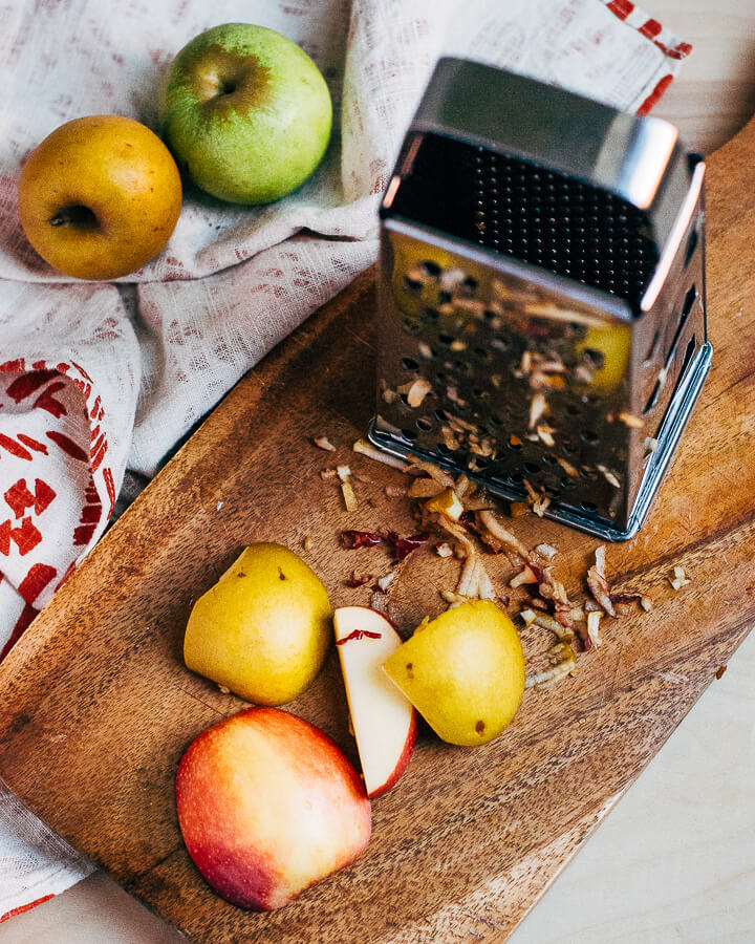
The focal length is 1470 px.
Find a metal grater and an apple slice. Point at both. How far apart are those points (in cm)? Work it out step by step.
Metal grater: at (541, 298), depth ≈ 51.9 cm
Apple slice: at (373, 696), depth ≈ 57.3 cm
Difference across the image ≈ 16.1 cm
Depth difference = 57.3 - 51.9 = 5.4 cm
Straight-line distance = √(difference across the image² + depth difference²) = √(16.1² + 5.4²) = 17.0 cm
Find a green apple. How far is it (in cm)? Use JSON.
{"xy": [246, 113], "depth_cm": 64.6}
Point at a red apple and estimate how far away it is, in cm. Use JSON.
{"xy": [268, 807], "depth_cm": 55.6}
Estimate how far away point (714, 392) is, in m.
0.63
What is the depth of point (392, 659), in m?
0.57
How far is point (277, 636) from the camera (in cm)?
57.5
